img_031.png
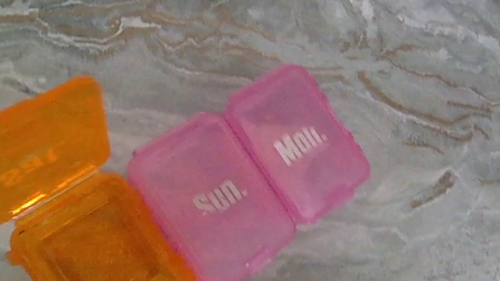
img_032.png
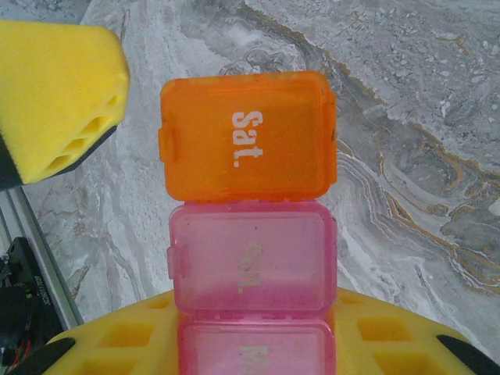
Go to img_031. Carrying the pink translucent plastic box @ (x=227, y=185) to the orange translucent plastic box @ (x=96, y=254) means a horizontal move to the left in the frame.
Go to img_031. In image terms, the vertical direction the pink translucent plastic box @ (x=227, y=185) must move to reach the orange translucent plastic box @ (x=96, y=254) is down.
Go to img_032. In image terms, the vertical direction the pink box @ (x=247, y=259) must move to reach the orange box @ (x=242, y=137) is up.
